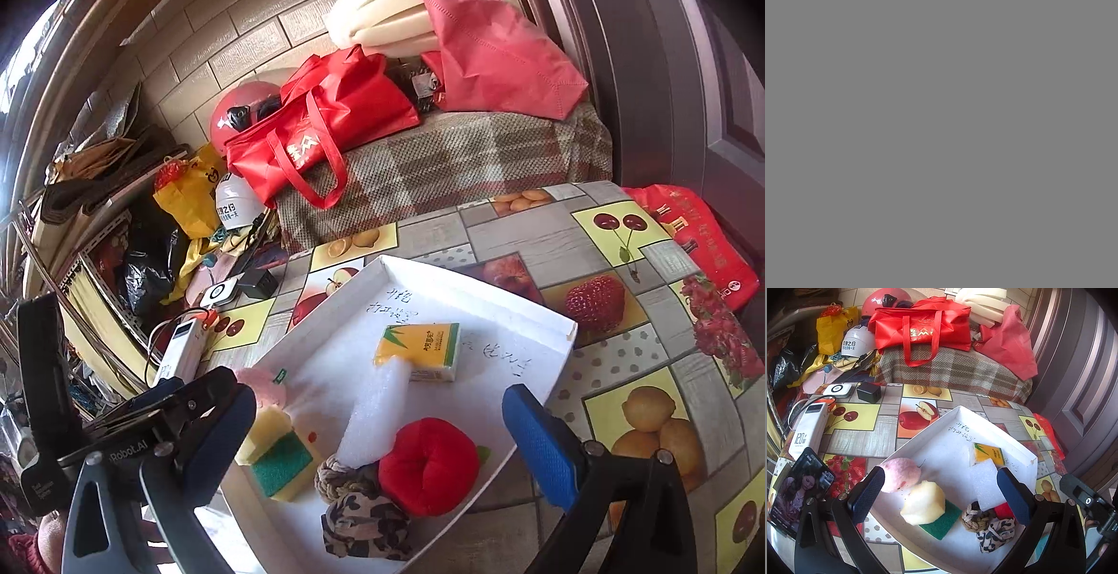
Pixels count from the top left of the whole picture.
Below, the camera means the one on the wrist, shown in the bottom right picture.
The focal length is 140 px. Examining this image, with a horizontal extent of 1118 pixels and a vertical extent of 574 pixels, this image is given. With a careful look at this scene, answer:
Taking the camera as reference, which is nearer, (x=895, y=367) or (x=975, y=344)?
(x=895, y=367)

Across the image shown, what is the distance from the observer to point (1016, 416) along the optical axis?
439 mm

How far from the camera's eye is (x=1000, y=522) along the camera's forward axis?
14.5 cm

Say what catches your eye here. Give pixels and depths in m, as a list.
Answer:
- pink plush ball (901, 475): 0.168 m

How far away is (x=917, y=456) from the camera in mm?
248

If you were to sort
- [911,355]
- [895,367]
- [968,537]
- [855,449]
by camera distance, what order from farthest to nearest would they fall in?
1. [895,367]
2. [911,355]
3. [855,449]
4. [968,537]

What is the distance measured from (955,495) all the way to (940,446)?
0.104 m

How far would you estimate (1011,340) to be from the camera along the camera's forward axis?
405mm

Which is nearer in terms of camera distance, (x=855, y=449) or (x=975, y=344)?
(x=855, y=449)

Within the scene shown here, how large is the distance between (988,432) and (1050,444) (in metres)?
0.308

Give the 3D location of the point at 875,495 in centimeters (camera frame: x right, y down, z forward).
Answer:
(-4.8, 4.7, 8.4)

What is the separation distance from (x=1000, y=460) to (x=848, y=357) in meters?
0.701

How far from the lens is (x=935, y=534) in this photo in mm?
141

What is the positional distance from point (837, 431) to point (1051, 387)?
0.941m

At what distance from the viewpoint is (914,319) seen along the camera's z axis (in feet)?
1.158

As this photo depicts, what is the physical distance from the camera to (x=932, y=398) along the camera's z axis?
0.394m

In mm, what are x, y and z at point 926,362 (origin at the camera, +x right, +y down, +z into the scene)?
(-52, -267, 476)

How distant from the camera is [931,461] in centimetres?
24.7
